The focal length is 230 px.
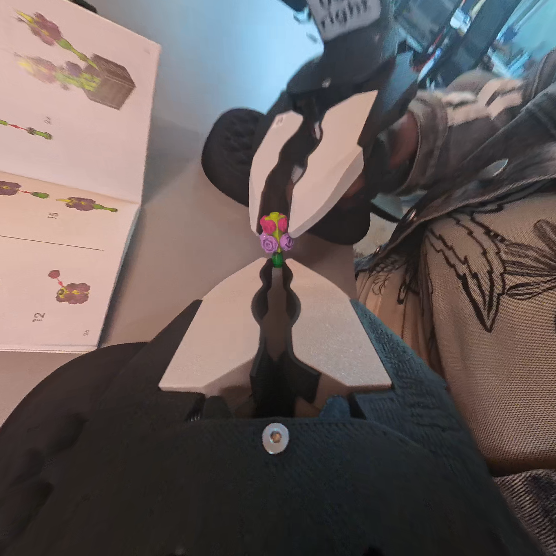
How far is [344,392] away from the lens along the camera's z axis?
0.06 meters

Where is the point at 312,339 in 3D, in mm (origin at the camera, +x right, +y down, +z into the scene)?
(11, 20, 77)

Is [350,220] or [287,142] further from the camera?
[350,220]

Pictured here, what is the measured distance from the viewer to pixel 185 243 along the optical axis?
6.67 inches

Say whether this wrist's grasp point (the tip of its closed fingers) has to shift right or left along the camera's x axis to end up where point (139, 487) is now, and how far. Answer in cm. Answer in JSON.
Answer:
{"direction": "left", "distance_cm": 2.5}

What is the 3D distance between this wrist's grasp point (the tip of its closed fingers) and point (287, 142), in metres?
0.07

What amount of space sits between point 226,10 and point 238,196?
38.2cm

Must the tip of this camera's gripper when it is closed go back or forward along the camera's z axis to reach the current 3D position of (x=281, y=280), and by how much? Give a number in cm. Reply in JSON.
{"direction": "forward", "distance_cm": 4.6}

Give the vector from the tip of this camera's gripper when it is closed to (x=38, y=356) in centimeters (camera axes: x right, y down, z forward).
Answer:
(-11.4, 4.7, -3.2)

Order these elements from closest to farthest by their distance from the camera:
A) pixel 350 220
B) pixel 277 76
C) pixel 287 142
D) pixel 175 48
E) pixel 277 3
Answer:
pixel 287 142
pixel 350 220
pixel 175 48
pixel 277 76
pixel 277 3

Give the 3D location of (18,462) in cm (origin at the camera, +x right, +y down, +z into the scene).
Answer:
(-9.4, 6.7, 8.5)

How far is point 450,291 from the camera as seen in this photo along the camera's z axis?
0.16 metres

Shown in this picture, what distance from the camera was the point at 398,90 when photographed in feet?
0.40

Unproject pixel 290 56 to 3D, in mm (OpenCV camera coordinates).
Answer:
(21, -367, 387)

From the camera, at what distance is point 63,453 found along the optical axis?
9.0cm

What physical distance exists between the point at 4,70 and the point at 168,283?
5.56 inches

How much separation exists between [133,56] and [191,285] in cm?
14.5

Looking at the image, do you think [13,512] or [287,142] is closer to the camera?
[13,512]

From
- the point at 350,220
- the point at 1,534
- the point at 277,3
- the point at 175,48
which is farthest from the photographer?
the point at 277,3

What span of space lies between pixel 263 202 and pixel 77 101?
0.13m

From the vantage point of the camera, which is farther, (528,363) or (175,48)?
(175,48)

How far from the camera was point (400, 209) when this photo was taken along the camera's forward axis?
33.6 centimetres

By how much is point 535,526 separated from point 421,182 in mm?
233

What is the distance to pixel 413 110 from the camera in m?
0.18

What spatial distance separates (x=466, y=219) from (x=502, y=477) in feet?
0.53

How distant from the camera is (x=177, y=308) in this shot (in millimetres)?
148

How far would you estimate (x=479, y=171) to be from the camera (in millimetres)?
202
